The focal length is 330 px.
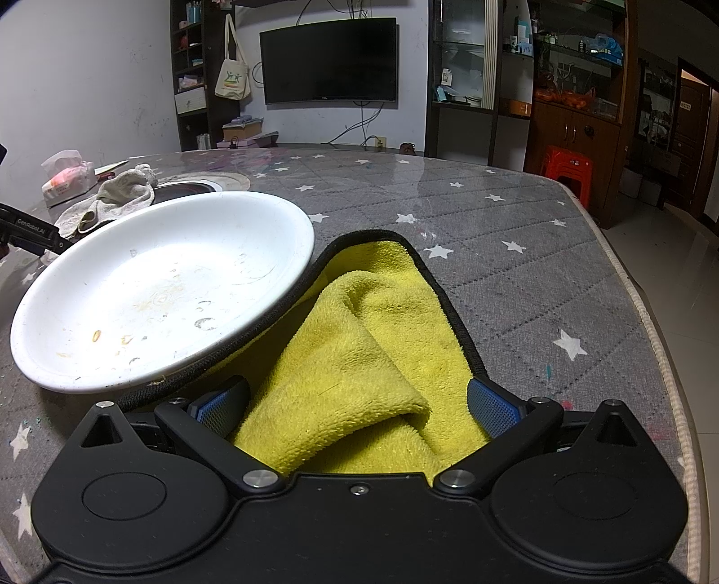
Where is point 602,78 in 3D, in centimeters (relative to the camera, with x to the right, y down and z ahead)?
(167.7, -150.9, 146.9)

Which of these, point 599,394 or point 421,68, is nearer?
point 599,394

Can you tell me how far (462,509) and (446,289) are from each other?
18.3 centimetres

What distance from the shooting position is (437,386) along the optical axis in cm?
14.2

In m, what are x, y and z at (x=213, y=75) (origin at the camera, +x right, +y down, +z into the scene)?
(-1.095, -1.666, 1.946)

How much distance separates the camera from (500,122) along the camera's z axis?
173.9 centimetres

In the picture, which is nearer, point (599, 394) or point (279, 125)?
point (599, 394)

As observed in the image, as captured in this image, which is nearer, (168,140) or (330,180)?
(330,180)

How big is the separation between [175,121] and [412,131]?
1.865 meters

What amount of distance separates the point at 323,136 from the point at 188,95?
3.778 ft

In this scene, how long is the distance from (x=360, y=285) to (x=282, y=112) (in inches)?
101.79

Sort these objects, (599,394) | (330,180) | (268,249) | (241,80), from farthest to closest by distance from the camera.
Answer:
(241,80) → (330,180) → (268,249) → (599,394)

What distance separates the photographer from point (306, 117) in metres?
2.238

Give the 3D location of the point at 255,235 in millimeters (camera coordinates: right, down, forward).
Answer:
(-75, -45, 233)

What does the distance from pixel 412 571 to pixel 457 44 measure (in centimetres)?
223.1

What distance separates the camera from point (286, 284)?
15.0cm

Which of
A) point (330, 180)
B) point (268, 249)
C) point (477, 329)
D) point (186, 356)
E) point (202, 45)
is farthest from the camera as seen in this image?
point (202, 45)

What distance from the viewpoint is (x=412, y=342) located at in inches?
6.33

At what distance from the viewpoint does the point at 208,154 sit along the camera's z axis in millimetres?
628

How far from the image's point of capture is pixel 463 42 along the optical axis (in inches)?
59.04

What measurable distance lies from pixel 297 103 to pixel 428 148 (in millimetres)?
1117

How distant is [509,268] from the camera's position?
244 millimetres

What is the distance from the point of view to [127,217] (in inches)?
9.18
